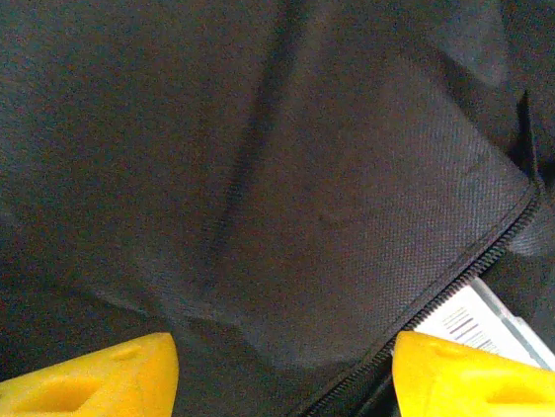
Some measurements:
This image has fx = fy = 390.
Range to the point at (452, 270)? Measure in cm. 12.3 centimeters
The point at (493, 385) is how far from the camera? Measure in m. 0.071 meters
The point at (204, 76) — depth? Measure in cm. 10.0 centimeters
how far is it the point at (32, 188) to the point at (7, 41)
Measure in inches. 1.3 inches
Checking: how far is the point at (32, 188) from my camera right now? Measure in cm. 9.4 centimeters
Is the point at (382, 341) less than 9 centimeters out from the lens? No
